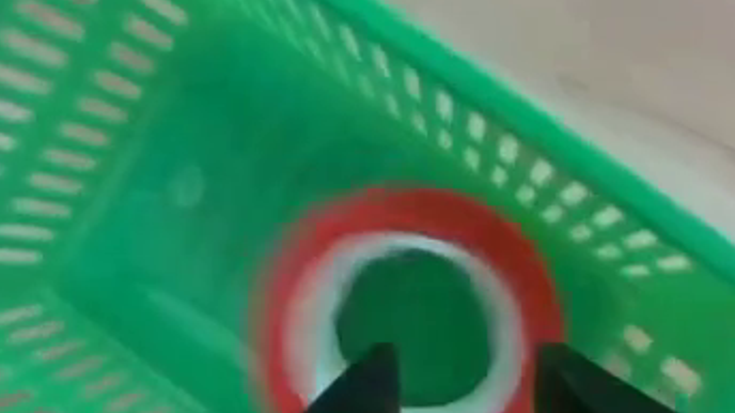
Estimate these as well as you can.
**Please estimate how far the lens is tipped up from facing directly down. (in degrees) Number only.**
12

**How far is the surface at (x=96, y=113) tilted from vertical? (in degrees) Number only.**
13

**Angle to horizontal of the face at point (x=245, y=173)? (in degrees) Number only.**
3

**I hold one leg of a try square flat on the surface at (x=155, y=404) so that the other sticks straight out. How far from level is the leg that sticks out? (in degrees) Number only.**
11

